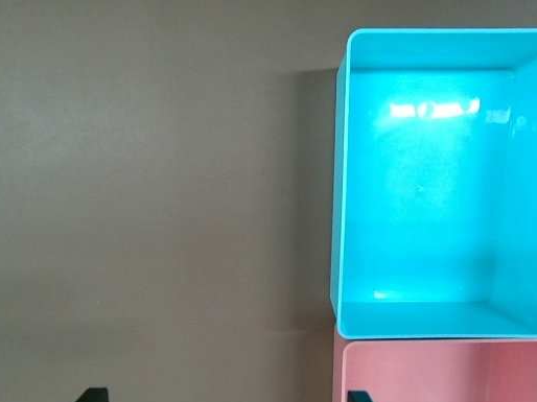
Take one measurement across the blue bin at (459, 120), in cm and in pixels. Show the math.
Real size ≈ 31.9 cm
Edges: (454, 337), (464, 29)
Size in pixels = √((464 - 454)² + (337 - 29)²) = 308 px
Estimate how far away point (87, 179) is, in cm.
51.1
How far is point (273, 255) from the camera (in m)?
0.531
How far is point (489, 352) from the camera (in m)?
0.554
